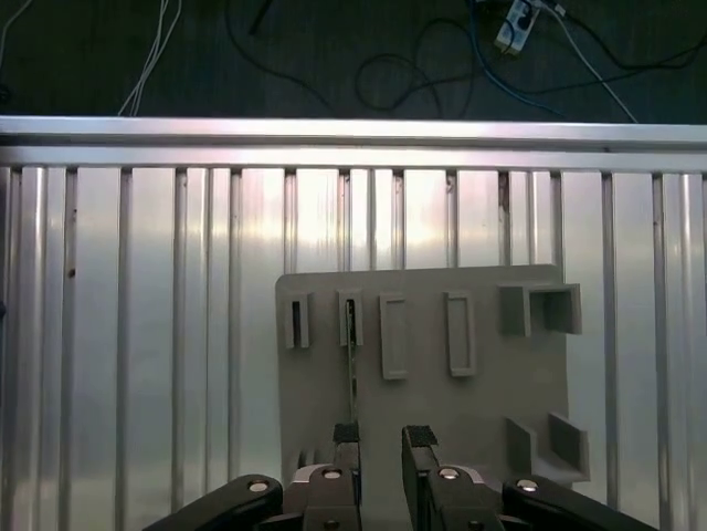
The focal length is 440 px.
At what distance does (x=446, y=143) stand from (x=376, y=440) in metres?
0.22

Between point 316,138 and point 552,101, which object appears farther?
point 552,101

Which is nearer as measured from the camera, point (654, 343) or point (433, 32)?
point (654, 343)

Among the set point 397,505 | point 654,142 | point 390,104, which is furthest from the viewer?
point 390,104

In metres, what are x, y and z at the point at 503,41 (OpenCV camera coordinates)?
(0.406, -0.617, 1.161)

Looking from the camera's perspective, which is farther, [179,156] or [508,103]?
[508,103]

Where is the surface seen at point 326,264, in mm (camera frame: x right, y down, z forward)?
(-18, -5, 319)

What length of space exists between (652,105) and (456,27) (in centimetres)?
58.5

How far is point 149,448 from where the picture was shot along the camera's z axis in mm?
310

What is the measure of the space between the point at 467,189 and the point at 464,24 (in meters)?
1.06

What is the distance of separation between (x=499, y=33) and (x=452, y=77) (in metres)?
0.18

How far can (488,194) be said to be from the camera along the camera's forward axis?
0.33m

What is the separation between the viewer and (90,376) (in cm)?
31.0

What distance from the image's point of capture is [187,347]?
314 mm

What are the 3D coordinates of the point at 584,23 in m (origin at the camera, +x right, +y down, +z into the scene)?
(0.644, -0.685, 1.194)

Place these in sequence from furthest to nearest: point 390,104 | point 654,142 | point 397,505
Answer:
point 390,104 > point 654,142 > point 397,505

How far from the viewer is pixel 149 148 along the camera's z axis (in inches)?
12.54

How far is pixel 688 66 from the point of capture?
121.1 cm

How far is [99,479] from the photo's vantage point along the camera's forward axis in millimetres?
308

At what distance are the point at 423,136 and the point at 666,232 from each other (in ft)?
0.65

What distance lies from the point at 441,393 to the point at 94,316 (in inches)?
10.02

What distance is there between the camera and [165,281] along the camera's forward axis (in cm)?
31.6

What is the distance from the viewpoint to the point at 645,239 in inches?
12.92
